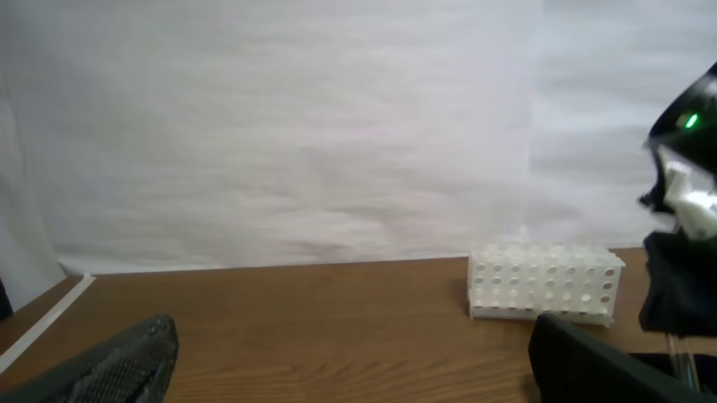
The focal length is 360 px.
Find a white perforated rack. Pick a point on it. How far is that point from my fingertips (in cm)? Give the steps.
Where the fingertips would meet: at (351, 336), depth: about 9.6 cm
White perforated rack: at (531, 279), depth: about 48.5 cm
Forward = object depth - fingertip depth = 48.5 - 9.6 = 38.9 cm
Right of the fingertips: about 24.3 cm
Down from the fingertips: about 6.7 cm
Total distance = sqrt(forward^2 + right^2 + down^2) = sqrt(38.9^2 + 24.3^2 + 6.7^2) = 46.4 cm
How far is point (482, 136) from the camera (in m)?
0.618
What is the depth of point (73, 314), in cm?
57.6
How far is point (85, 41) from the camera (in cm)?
59.4
